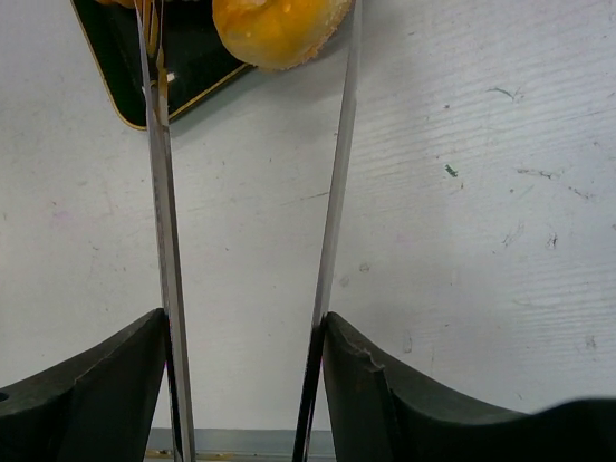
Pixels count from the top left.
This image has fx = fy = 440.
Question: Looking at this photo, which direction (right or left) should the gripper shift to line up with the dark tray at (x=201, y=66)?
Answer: Left

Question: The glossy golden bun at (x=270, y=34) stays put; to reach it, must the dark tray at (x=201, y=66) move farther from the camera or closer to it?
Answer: Closer

